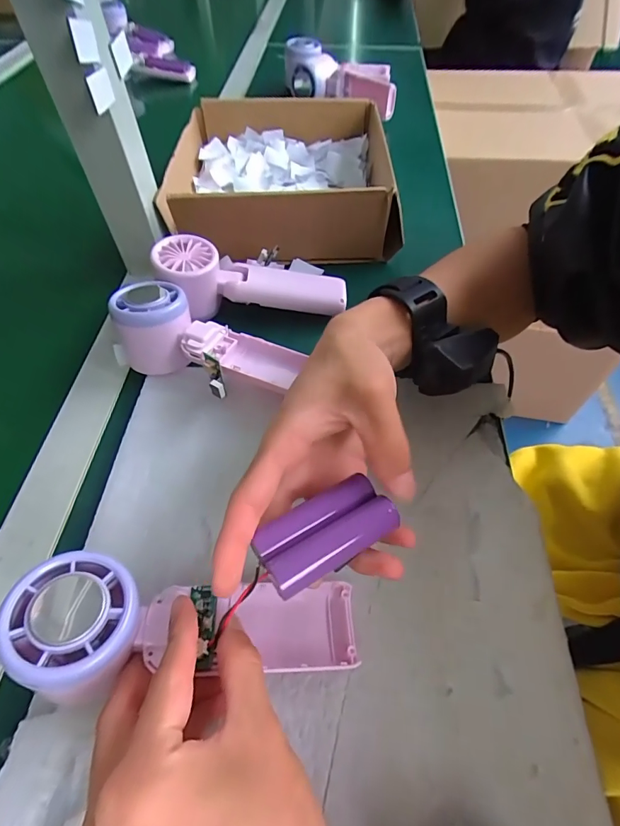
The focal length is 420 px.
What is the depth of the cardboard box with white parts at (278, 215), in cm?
45.1
